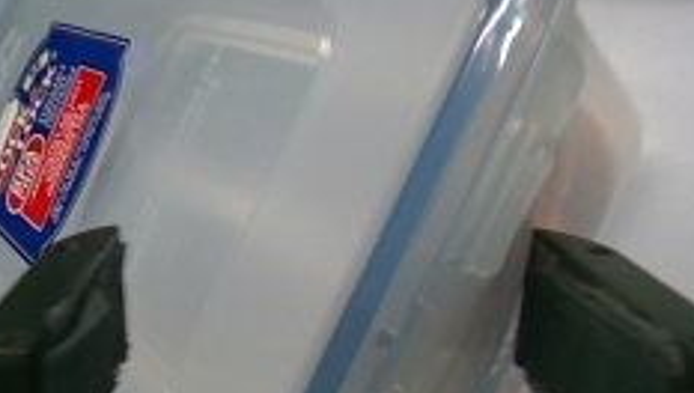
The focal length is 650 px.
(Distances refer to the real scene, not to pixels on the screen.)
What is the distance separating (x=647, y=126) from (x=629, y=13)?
1.18 inches

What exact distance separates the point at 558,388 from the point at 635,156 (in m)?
0.08

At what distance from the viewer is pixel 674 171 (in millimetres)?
139

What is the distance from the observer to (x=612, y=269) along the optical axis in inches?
3.28

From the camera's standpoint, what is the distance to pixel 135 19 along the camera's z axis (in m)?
0.14

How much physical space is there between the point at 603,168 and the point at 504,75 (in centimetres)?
7.0

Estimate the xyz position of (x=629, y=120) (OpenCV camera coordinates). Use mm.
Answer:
(60, -16, 148)

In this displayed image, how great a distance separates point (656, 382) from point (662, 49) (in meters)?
0.10

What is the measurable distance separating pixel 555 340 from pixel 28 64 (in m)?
0.15

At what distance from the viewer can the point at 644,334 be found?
70 millimetres

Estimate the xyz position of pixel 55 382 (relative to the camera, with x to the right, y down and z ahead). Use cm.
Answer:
(-3.2, 2.0, 6.6)

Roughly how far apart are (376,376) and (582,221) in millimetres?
78

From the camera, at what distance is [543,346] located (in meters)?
0.09

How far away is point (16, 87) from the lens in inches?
6.68

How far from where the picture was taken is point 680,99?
0.475ft

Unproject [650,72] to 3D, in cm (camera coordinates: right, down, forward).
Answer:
(6.5, -2.6, 15.1)

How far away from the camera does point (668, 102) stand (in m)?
0.15

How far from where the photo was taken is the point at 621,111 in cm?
15.0
